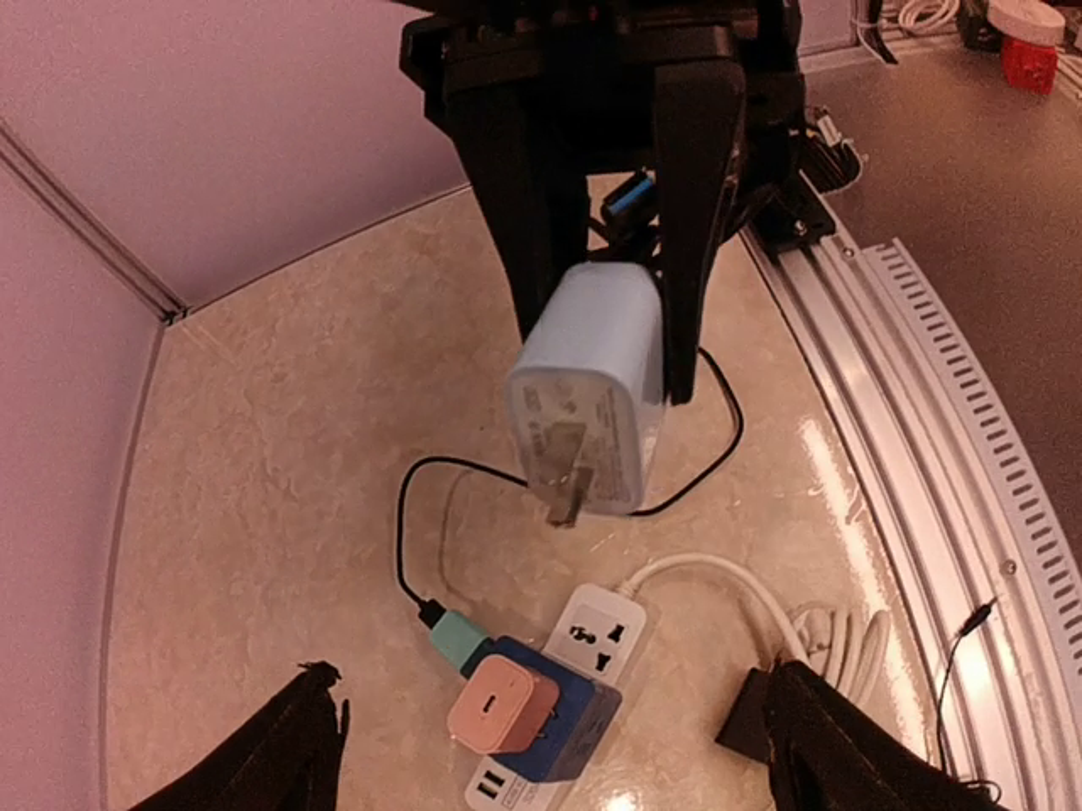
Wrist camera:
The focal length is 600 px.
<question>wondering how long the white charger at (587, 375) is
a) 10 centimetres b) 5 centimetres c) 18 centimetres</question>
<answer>b)</answer>
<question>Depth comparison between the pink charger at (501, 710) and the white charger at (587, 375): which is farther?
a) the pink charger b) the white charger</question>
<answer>a)</answer>
